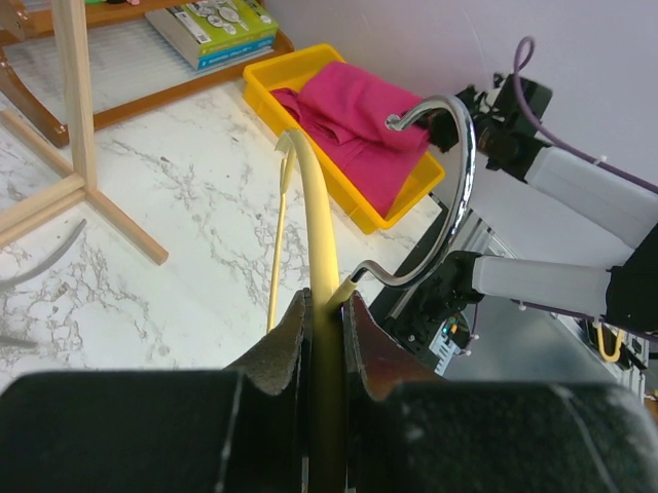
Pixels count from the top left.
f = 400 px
How far is point 360,238 located from the distant yellow tray near 269,74?
About 35.1 centimeters.

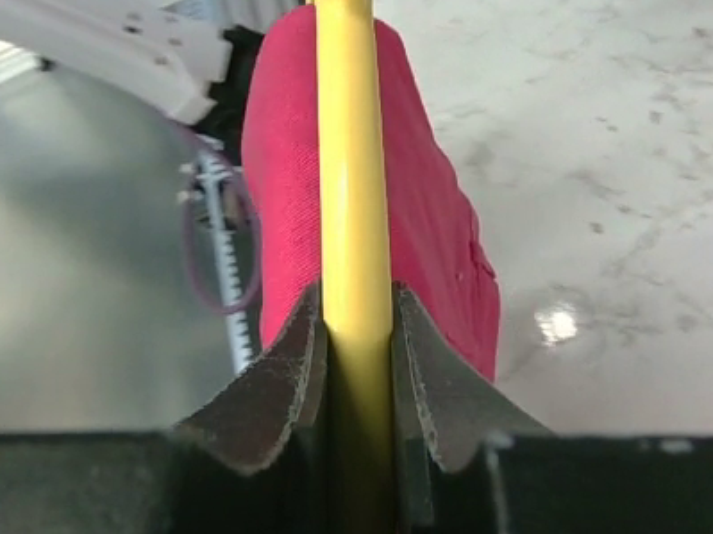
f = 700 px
How far is point 658,165 located from point 306,256?
About 41.0 centimeters.

